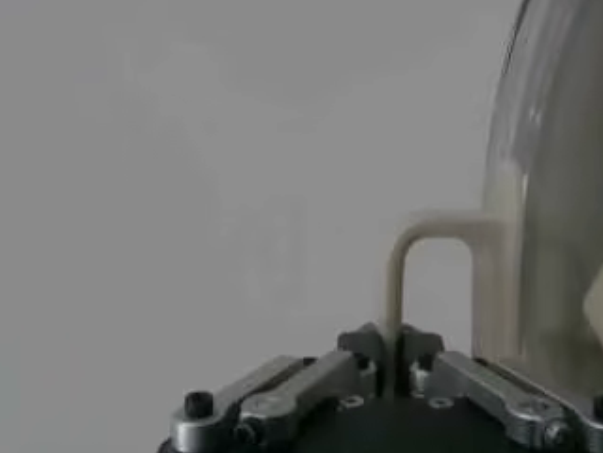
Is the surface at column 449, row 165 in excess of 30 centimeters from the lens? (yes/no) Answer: yes
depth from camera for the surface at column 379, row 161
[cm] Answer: about 53.1 centimeters
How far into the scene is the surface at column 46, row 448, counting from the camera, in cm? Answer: about 56.0 centimeters
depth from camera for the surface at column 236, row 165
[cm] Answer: about 53.4 centimeters
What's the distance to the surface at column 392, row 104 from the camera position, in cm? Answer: about 52.8 centimeters
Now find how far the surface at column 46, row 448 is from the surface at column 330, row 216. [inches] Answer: about 12.4 inches
